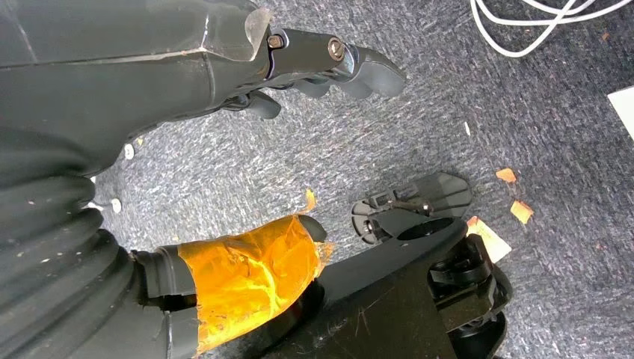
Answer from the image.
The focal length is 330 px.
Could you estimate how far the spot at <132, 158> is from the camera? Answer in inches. Depth: 34.0 in.
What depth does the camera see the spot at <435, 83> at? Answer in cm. Depth: 50.7 cm.
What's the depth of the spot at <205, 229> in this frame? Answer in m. Maybe 0.785 m.
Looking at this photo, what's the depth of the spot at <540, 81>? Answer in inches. Roughly 17.5 in from the viewpoint.
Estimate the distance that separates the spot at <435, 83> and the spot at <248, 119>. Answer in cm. Estimated: 37.4 cm.
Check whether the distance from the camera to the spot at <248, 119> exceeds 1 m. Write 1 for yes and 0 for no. 0
